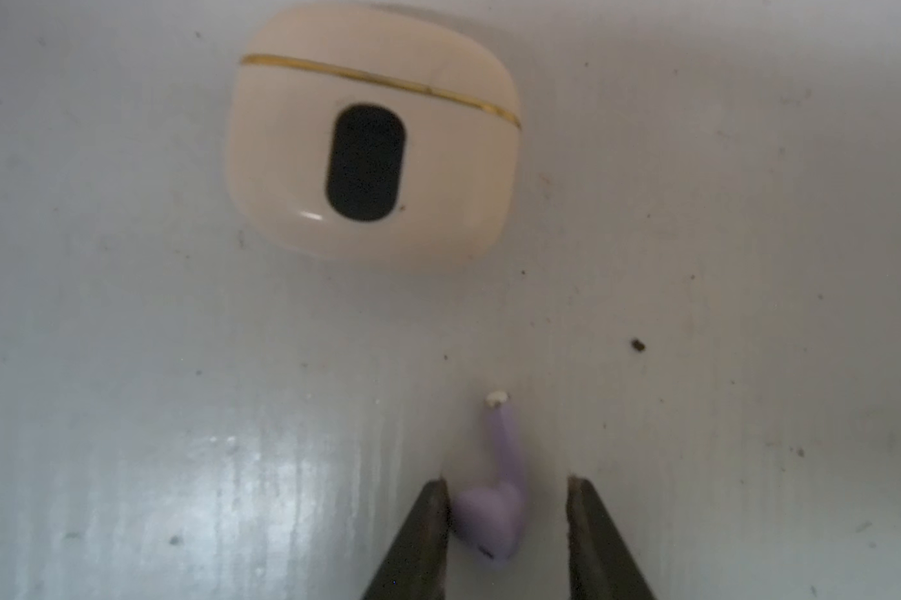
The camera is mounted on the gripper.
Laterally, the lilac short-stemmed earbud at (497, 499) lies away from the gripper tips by 0.2 cm left.
